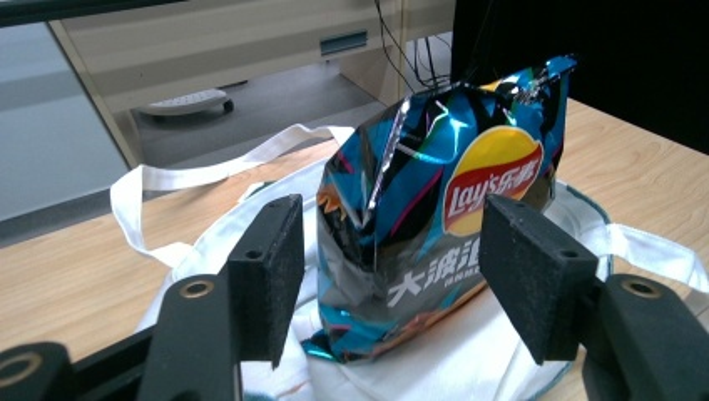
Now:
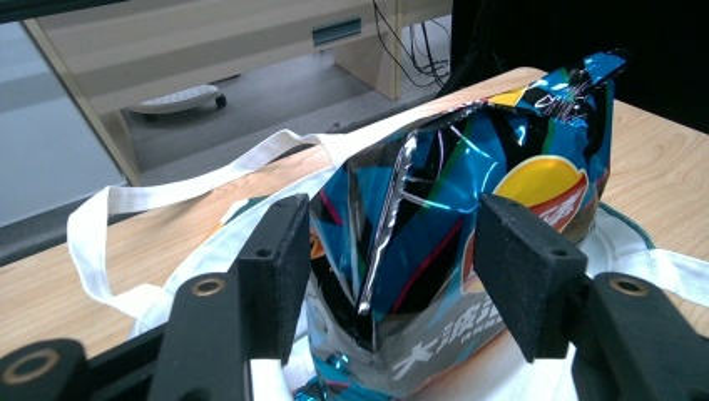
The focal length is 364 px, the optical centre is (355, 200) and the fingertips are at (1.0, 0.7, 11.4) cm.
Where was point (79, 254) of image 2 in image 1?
[122, 217]
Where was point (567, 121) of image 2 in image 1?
[528, 104]
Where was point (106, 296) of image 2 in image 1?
[144, 250]
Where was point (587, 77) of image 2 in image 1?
[546, 73]
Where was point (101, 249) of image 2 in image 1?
[137, 216]
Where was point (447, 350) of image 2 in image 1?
[433, 289]
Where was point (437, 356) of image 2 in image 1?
[424, 293]
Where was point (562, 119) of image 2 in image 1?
[525, 103]
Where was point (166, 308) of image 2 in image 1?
[195, 264]
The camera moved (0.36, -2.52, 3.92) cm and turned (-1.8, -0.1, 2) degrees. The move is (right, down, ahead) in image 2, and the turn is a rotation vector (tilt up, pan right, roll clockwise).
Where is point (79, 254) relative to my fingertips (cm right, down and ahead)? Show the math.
In image 1: (122, 217)
Lens distortion: small
With the camera's turn undone = (122, 217) rotated by (1.8, 0.1, -2) degrees = (124, 214)
Shift in x = 124 - 79 = 45 px
Pixels from centre = 124 - 355 = -231 px
Depth = (focal length · move right - pixels from centre · move ahead) / shift = (364 · 0.36 - (-231) · 3.92) / 45 = (131.04 - (-905.52)) / 45 = 1036.56 / 45 = 23.0 cm
Right of the camera ≈ -17.6 cm
Down from the camera ≈ 3.5 cm
Offset = (right, down, depth) - fingertips = (-17.6, 3.5, 23.0) - (1.0, 0.7, 11.4) = (-18.6, 2.8, 11.6) cm
Would the fingertips close on that exact spot? no
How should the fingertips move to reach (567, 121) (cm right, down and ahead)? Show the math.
In image 1: (528, 104)
Lens distortion: small
With the camera's turn undone = (528, 104) rotated by (1.8, 0.1, -2) degrees = (527, 86)
Shift in x = 527 - 567 = -40 px
Pixels from centre = 527 - 355 = 172 px
Depth = (focal length · move right - pixels from centre · move ahead) / shift = (364 · 0.36 - 172 · 3.92) / (-40) = (131.04 - 674.24) / (-40) = -543.2 / (-40) = 13.6 cm
Right of the camera = (x - centre x) · depth / focal length = (567 - 355) · 13.6 / 364 = 7.9 cm
Down from the camera = (y - centre y) · depth / focal length = (121 - 200) · 13.6 / 364 = -3.0 cm
Offset = (right, down, depth) - fingertips = (7.9, -3.0, 13.6) - (1.0, 0.7, 11.4) = (6.9, -3.7, 2.2) cm
Would the fingertips close on that exact spot? no
